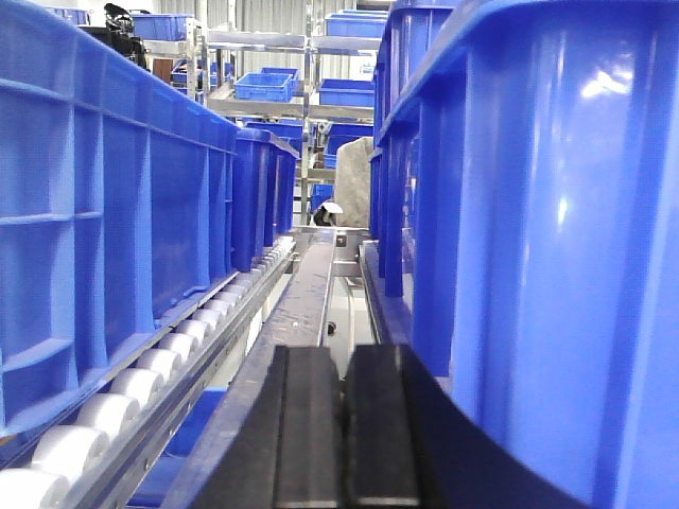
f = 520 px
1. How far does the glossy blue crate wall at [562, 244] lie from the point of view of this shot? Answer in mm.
In camera coordinates, the glossy blue crate wall at [562, 244] has a depth of 149 millimeters.
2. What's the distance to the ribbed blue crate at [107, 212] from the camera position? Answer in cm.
The ribbed blue crate at [107, 212] appears at a camera distance of 28.5 centimeters.
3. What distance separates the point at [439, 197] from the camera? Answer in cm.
The distance between the lens and the point at [439, 197] is 26.5 centimeters.
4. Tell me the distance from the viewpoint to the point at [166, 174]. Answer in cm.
Seen from the camera, the point at [166, 174] lies at a depth of 37.4 centimeters.
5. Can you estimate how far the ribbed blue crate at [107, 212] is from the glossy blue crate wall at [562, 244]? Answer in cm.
The actual distance between the glossy blue crate wall at [562, 244] and the ribbed blue crate at [107, 212] is close to 23.2 centimeters.
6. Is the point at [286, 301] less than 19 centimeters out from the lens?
Nope
